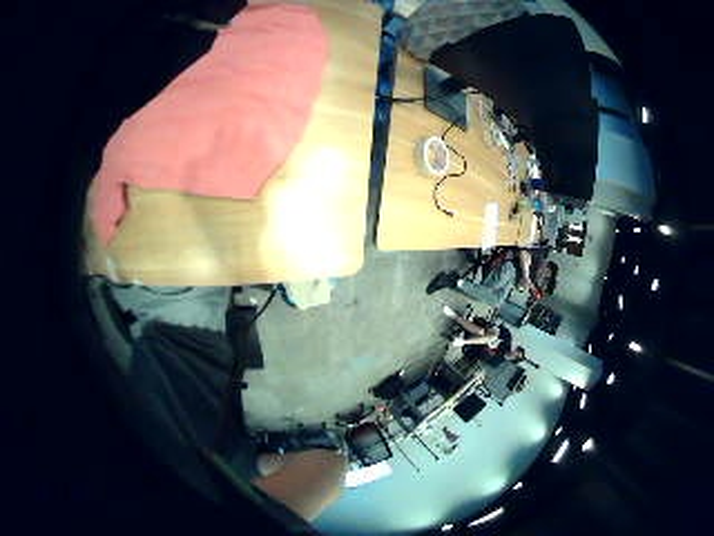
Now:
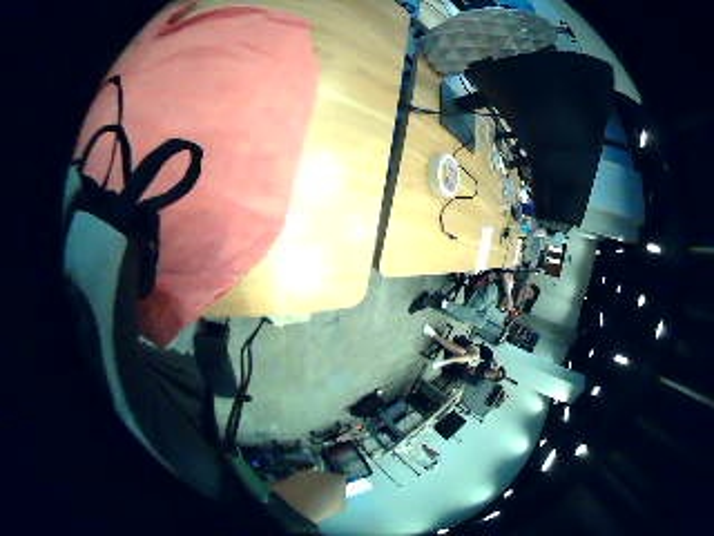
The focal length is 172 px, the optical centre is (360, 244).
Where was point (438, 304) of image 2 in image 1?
[454, 284]
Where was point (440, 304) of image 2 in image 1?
[456, 284]
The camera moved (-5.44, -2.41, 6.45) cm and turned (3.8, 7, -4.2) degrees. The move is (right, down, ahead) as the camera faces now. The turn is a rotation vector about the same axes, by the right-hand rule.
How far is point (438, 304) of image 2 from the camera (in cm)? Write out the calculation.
In image 1: (454, 284)
Lens distortion: too large to triangulate
Depth ≈ 140.0 cm
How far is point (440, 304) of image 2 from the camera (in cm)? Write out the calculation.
In image 1: (456, 284)
Lens distortion: too large to triangulate
Depth ≈ 138.4 cm
